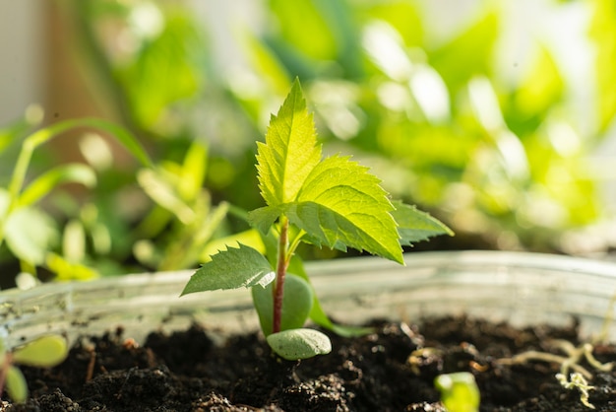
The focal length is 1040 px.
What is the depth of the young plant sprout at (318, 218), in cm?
23.8
